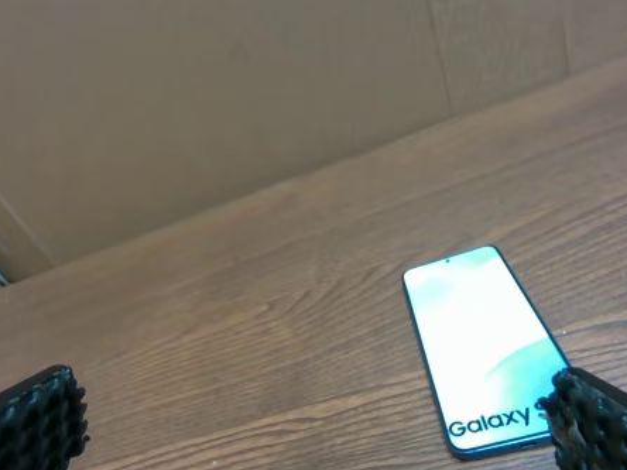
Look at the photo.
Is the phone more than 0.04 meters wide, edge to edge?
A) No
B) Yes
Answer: B
